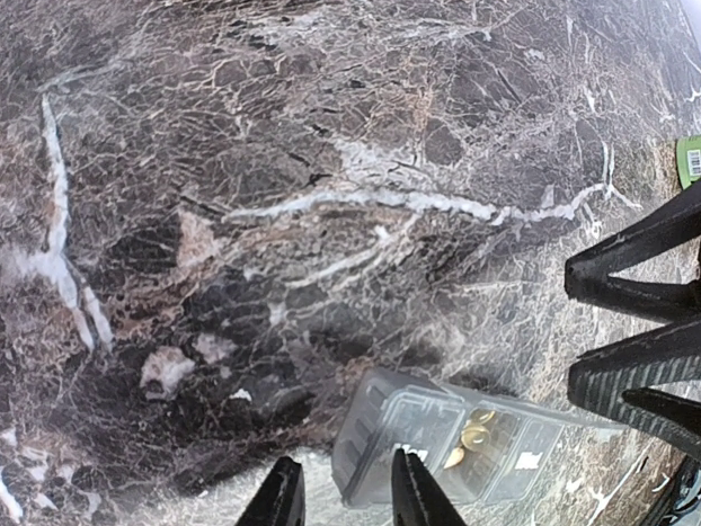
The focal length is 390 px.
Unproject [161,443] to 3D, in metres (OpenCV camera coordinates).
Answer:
(-0.053, 0.051, 0.092)

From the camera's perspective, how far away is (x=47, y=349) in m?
0.079

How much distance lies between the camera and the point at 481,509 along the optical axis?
14.3 cm

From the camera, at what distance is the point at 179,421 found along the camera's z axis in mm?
94

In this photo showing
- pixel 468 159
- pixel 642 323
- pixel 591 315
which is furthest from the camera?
pixel 642 323

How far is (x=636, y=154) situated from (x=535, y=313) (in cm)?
13.9

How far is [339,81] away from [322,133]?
1.9cm

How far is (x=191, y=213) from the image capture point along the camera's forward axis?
9.5 cm

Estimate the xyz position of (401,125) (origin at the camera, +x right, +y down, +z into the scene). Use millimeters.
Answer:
(17, -44, 119)

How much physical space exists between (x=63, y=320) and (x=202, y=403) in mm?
45

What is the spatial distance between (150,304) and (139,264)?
0.011 meters

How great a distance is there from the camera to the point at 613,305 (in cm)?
11.7

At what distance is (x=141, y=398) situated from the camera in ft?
0.295

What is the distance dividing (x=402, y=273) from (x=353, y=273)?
0.056 ft

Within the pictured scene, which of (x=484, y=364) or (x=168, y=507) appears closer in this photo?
(x=168, y=507)

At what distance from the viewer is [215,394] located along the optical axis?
3.87 inches

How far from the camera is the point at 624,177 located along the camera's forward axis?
18.1 centimetres

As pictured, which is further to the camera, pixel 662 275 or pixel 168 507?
pixel 662 275

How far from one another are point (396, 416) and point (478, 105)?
0.367ft

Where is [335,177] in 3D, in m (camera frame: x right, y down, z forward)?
(-0.004, -0.025, 0.111)

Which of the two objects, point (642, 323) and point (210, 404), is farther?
point (642, 323)

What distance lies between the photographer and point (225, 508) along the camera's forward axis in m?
0.099

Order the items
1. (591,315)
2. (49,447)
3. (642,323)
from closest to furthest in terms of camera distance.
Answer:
1. (49,447)
2. (591,315)
3. (642,323)
